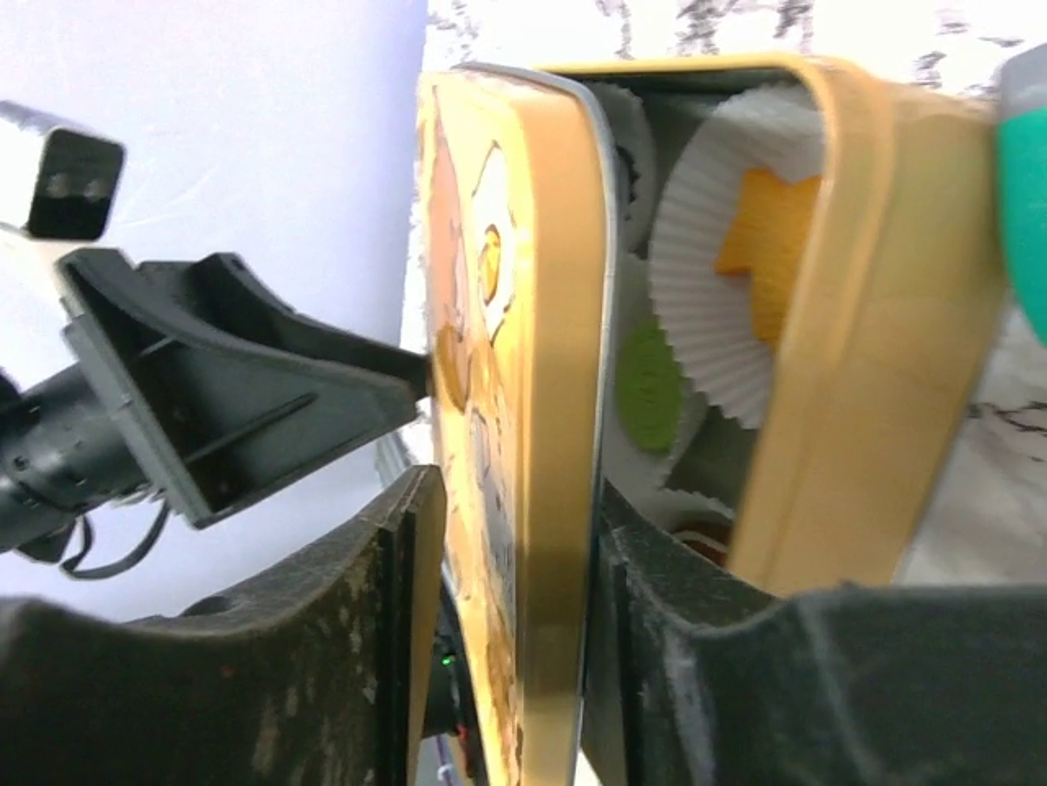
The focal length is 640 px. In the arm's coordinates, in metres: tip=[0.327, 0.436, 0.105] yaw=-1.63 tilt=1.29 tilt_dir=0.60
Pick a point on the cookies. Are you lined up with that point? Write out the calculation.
Cookies: pixel (769, 230)
Where the gripper would land if it went straight down: (780, 461)
Gap right in the picture ≈ 0.018 m
Gap up in the picture ≈ 0.060 m
Picture right, in the arm's axes = (cos(yaw), sin(yaw)) = (cos(-1.63), sin(-1.63)) = (-0.059, -0.998)
Picture up, in the arm's axes = (-sin(yaw), cos(yaw)) = (0.998, -0.059)
Move = gap right × picture right + gap up × picture up = 0.018 × (-0.059, -0.998) + 0.060 × (0.998, -0.059) = (0.059, -0.022) m
Target = tip + move = (0.327, 0.436) + (0.059, -0.022) = (0.386, 0.414) m
Distance to move = √(0.059² + (-0.022)²) = 0.063 m
Lined up (within 0.02 m)? 0.063 ≥ 0.02, so no
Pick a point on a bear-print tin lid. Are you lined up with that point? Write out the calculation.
Bear-print tin lid: pixel (548, 246)
Where the gripper would land if it went straight down: (780, 461)
Gap right in the picture ≈ 0.060 m, ignoring height (the point only appears left of the landing spot because of the viewpoint)
Gap up in the picture ≈ 0.041 m
Picture right, in the arm's axes = (cos(yaw), sin(yaw)) = (cos(-1.63), sin(-1.63)) = (-0.059, -0.998)
Picture up, in the arm's axes = (-sin(yaw), cos(yaw)) = (0.998, -0.059)
Move = gap right × picture right + gap up × picture up = 0.060 × (-0.059, -0.998) + 0.041 × (0.998, -0.059) = (0.037, -0.062) m
Target = tip + move = (0.327, 0.436) + (0.037, -0.062) = (0.364, 0.374) m
Distance to move = √(0.037² + (-0.062)²) = 0.072 m
Lined up (within 0.02 m)? 0.072 ≥ 0.02, so no
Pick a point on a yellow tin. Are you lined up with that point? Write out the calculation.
Yellow tin: pixel (835, 328)
Where the gripper would land if it went straight down: (780, 461)
Gap right in the picture ≈ 0.066 m
Gap up in the picture ≈ 0.030 m
Picture right, in the arm's axes = (cos(yaw), sin(yaw)) = (cos(-1.63), sin(-1.63)) = (-0.059, -0.998)
Picture up, in the arm's axes = (-sin(yaw), cos(yaw)) = (0.998, -0.059)
Move = gap right × picture right + gap up × picture up = 0.066 × (-0.059, -0.998) + 0.030 × (0.998, -0.059) = (0.026, -0.068) m
Target = tip + move = (0.327, 0.436) + (0.026, -0.068) = (0.353, 0.368) m
Distance to move = √(0.026² + (-0.068)²) = 0.073 m
Lined up (within 0.02 m)? 0.073 ≥ 0.02, so no
